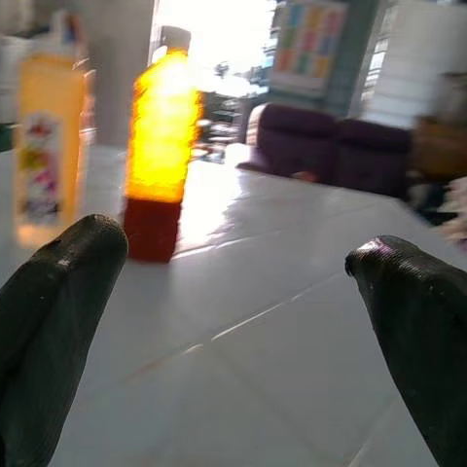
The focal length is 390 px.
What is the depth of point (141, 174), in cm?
32.6
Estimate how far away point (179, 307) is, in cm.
28.2
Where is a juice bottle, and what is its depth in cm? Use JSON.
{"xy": [49, 146], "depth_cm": 30.1}
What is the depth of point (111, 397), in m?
0.192
